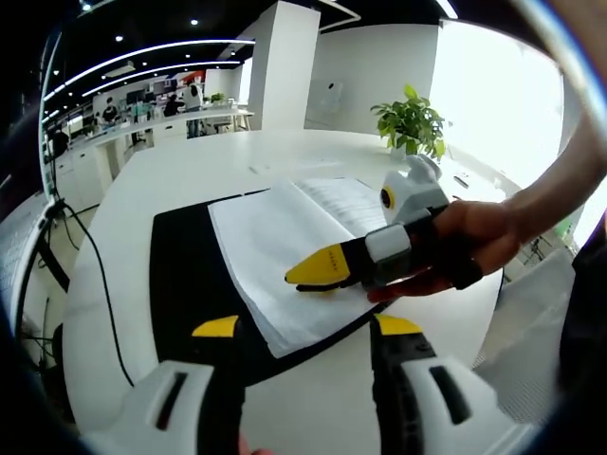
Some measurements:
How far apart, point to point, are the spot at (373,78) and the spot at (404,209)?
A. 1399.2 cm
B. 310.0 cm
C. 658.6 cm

B. 310.0 cm

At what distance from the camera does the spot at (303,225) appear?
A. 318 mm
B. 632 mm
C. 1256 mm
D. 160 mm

A. 318 mm

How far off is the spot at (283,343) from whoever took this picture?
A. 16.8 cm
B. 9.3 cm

A. 16.8 cm

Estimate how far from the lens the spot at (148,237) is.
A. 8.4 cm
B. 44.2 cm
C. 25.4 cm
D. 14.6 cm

C. 25.4 cm

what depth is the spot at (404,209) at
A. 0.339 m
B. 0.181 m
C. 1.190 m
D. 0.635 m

B. 0.181 m

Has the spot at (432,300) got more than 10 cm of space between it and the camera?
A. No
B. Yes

B. Yes

